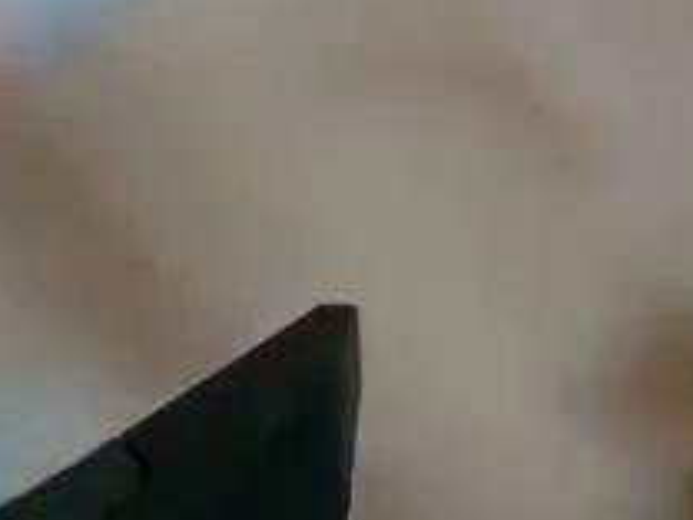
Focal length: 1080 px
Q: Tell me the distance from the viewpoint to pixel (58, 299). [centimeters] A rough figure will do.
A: Approximately 16 centimeters.
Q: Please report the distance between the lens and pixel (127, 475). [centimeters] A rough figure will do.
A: 7 centimeters from the camera.
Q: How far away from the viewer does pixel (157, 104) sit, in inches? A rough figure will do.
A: Maybe 6 inches.
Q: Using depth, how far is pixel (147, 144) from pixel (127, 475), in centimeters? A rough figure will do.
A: My estimate is 9 centimeters.
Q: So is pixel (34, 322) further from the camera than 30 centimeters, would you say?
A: no
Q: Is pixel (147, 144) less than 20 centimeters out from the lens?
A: yes
